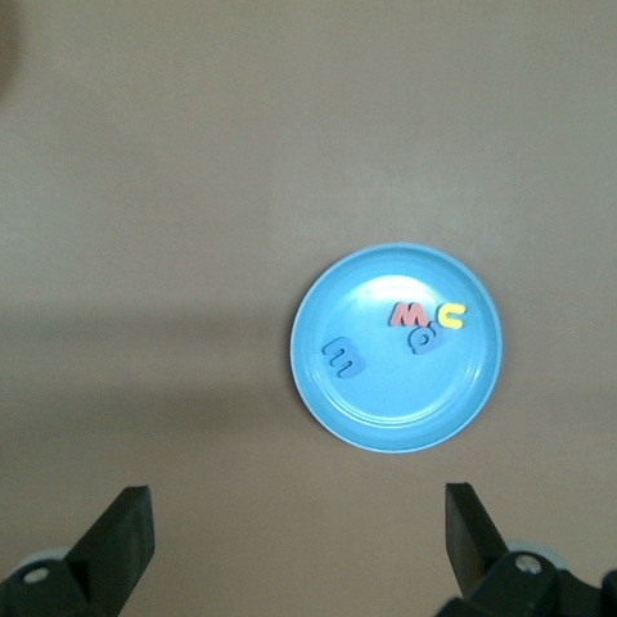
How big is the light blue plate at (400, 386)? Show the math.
Actual size ~ 19.5 cm
Edge pixels: (291, 348), (501, 348)
Size in the image = 501 - 291 = 210 px
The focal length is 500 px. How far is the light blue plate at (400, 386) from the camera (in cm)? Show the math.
Depth = focal length * actual size / size in the image = 500 * 19.5 / 210 = 46.4 cm
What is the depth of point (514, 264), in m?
0.479
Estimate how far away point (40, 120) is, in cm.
45.0
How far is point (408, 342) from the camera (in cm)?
47.9
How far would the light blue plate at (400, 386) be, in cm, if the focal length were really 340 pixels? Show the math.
Depth = focal length * actual size / size in the image = 340 * 19.5 / 210 = 31.6 cm
